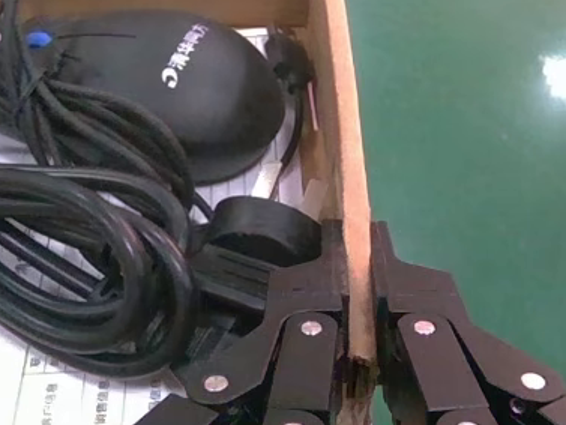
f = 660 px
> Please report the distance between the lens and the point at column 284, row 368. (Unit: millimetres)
Looks like 101mm.
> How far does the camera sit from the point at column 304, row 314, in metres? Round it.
It's roughly 0.12m from the lens.
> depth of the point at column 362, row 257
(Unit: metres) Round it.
Roughly 0.14m from the viewpoint.
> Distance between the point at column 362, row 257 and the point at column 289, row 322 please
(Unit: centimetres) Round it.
Roughly 3cm in a straight line.
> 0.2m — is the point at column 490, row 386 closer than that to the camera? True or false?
true
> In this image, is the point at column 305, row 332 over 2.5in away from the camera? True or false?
true
